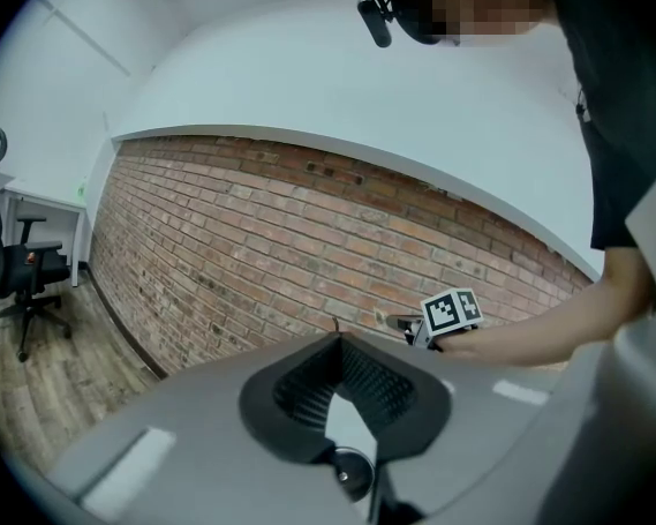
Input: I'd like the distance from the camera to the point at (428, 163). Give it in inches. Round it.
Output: 16 in
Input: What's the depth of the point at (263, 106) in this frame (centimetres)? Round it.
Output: 50 cm
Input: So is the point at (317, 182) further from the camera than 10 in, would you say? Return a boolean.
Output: true
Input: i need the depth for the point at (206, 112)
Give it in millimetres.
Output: 541 mm
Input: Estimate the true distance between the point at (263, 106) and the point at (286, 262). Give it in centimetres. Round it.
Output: 60 cm
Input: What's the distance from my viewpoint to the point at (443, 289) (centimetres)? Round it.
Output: 54 cm
